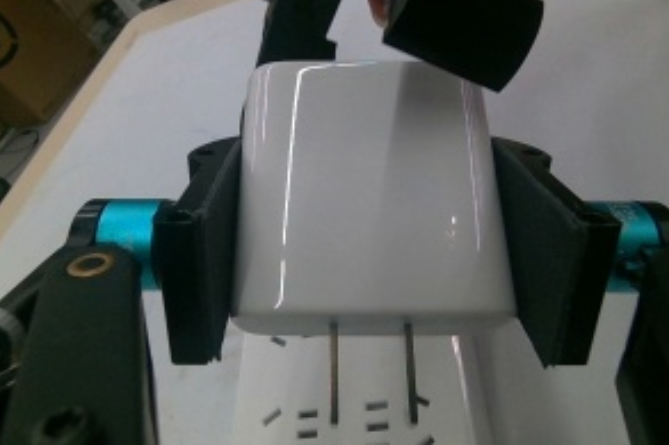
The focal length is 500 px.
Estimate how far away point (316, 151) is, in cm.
9.2
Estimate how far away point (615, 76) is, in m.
0.244
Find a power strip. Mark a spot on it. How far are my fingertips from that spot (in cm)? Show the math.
Where the fingertips would meet: pixel (362, 204), depth ≈ 11.4 cm
Power strip: pixel (284, 407), depth ≈ 17.7 cm
Ahead = object depth − fingertip depth = 17.7 − 11.4 = 6.3 cm
Right of the fingertips ≈ -2.2 cm
Down from the fingertips ≈ 7.7 cm
Distance = √(ahead² + right² + down²) = √(6.3² + (-2.2)² + 7.7²) = 10.2 cm
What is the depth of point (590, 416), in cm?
16.1
